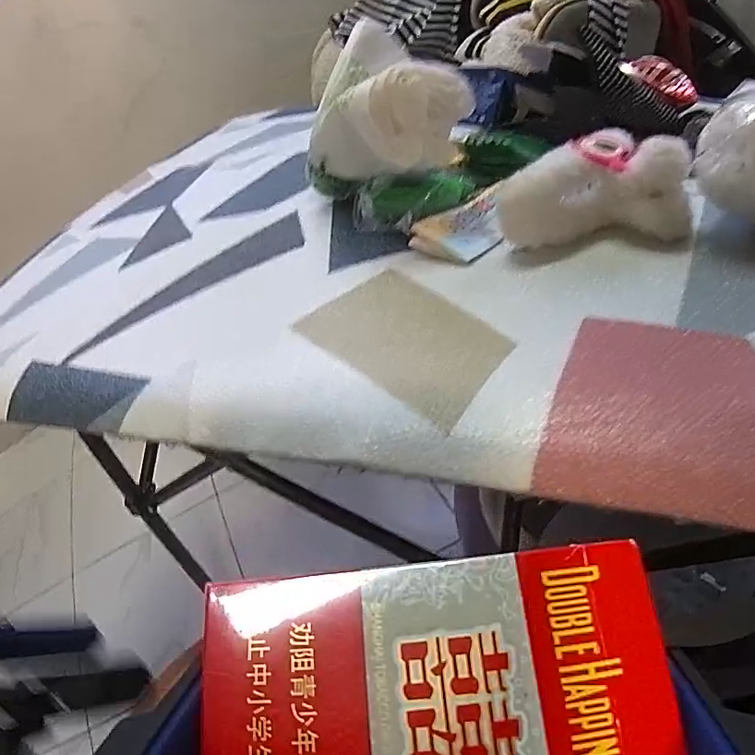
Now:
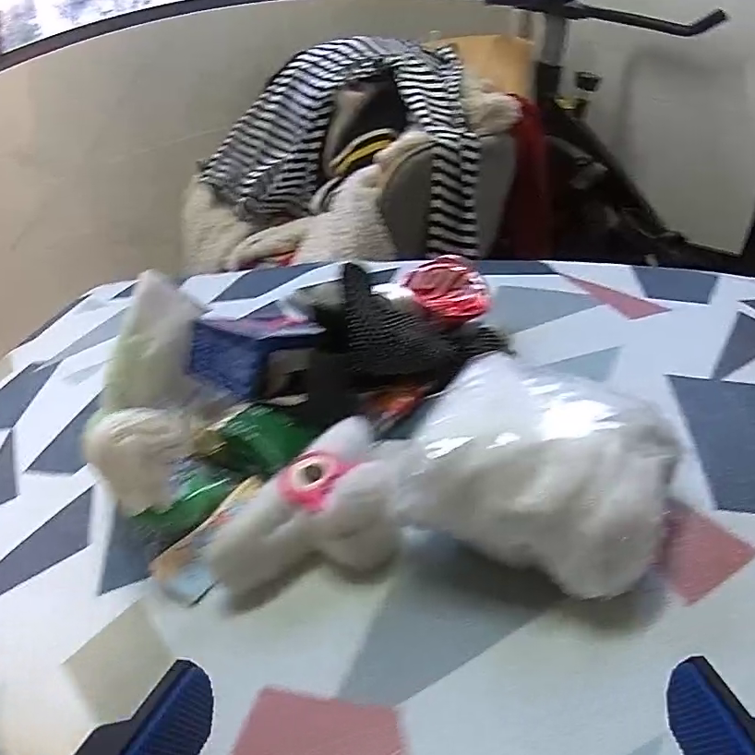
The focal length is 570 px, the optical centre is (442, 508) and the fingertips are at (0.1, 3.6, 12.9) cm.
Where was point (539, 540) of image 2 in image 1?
out of view
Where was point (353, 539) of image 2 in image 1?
[659, 202]
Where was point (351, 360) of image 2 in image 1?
[596, 98]
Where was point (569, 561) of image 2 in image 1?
out of view
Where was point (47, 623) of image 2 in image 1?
[257, 303]
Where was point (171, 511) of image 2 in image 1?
[428, 191]
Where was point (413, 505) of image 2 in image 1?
[728, 166]
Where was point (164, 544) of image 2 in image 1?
[417, 222]
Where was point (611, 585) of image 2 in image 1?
out of view
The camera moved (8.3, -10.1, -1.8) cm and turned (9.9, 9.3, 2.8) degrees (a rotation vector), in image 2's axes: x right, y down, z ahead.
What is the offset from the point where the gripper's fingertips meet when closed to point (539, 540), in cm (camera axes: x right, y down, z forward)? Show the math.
In image 1: out of view, so can't triangulate
Depth ≈ 20.4 cm
Right of the camera = (x − centre x) × depth ÷ focal length = (539 − 442) × 20.4 ÷ 570 = 3.5 cm
Down from the camera = (y − centre y) × depth ÷ focal length = (540 − 508) × 20.4 ÷ 570 = 1.1 cm
From the fingertips = (right, down, depth) − fingertips = (3.5, 1.1, 20.4) − (0.1, 3.6, 12.9) = (3.4, -2.5, 7.5) cm
Between the fingers? no
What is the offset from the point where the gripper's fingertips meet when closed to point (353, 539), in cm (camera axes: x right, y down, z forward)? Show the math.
In image 1: (659, 202)
Lens distortion: too large to triangulate
Depth ≈ 23.4 cm
Right of the camera = (x − centre x) × depth ÷ focal length = (353 − 442) × 23.4 ÷ 570 = -3.7 cm
Down from the camera = (y − centre y) × depth ÷ focal length = (539 − 508) × 23.4 ÷ 570 = 1.3 cm
From the fingertips = (right, down, depth) − fingertips = (-3.7, 1.3, 23.4) − (0.1, 3.6, 12.9) = (-3.8, -2.3, 10.5) cm
Between the fingers? no
